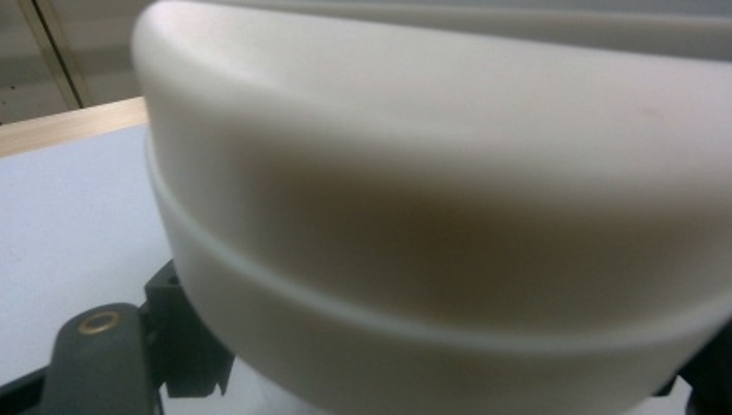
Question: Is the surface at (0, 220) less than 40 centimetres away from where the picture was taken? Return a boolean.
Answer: True

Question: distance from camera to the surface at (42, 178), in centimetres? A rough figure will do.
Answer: Around 20 centimetres

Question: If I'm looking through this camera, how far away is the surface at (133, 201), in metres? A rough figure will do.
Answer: Around 0.19 metres

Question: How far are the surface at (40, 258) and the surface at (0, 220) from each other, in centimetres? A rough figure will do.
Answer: Around 4 centimetres

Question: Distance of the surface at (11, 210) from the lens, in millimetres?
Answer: Around 179 millimetres

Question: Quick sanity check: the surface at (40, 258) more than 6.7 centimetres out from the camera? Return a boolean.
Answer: True

